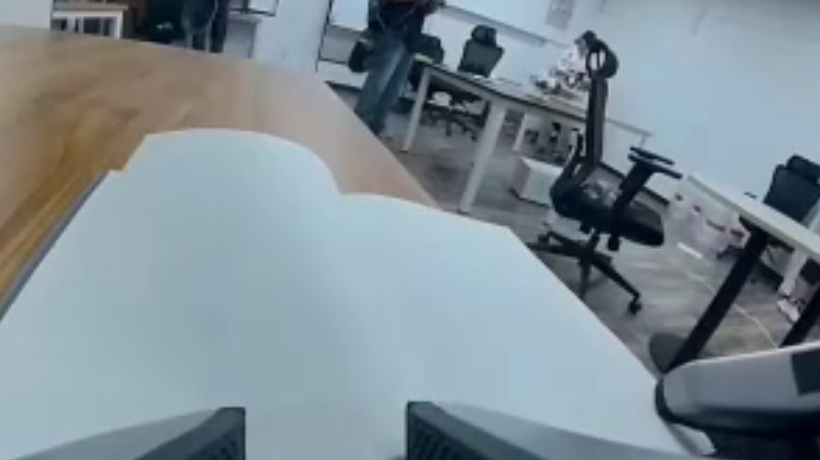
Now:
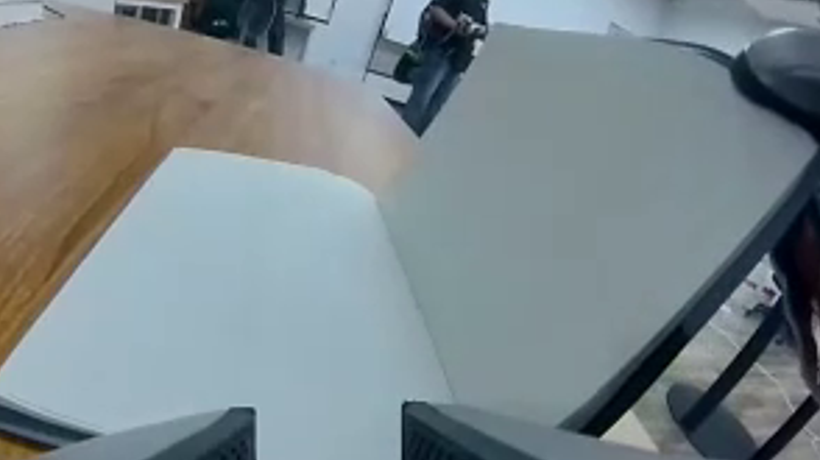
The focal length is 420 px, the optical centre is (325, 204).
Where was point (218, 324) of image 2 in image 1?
[112, 366]
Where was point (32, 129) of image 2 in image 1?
out of view
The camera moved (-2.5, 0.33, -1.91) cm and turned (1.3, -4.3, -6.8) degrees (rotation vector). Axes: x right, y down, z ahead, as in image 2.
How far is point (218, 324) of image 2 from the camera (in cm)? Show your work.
Same point in image 1: (112, 366)
Lens distortion: too large to triangulate
Estimated depth ≈ 13.9 cm
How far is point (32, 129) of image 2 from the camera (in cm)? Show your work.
Same point in image 1: out of view, so can't triangulate
Estimated depth ≈ 23.0 cm
